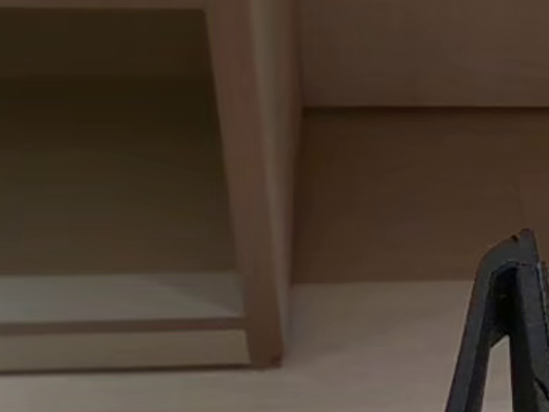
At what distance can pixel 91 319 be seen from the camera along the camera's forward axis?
98.4 cm

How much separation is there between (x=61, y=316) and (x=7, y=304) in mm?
61

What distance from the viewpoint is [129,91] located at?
4.379ft

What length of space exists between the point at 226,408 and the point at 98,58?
1.963 ft

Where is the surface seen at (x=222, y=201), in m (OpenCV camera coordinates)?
(-0.056, -0.005, 1.122)

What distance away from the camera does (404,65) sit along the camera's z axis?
4.448 feet

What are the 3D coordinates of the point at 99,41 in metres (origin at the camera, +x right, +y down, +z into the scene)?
(-0.226, -0.220, 1.342)

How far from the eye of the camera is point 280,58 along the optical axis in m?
1.00

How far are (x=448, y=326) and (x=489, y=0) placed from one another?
0.51 meters

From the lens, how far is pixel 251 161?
0.85 m

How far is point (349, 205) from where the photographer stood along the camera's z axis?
1.22 m

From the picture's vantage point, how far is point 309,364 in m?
1.00

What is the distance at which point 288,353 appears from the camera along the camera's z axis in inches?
40.06

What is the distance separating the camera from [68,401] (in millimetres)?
992

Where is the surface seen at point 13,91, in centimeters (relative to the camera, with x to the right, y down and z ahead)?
(-34.0, -15.2, 135.6)
